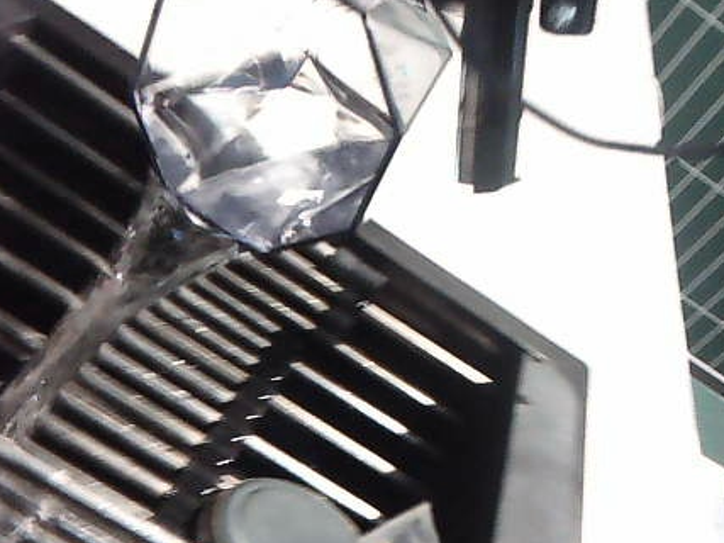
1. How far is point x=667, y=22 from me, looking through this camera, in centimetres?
182.8 centimetres.
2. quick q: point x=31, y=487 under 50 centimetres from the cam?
Yep.
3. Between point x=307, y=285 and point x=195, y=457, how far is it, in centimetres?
11.1 centimetres.
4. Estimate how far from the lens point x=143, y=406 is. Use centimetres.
35.8 centimetres.
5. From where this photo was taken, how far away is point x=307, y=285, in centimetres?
41.6 centimetres.
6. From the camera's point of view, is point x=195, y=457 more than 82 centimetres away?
Nope.
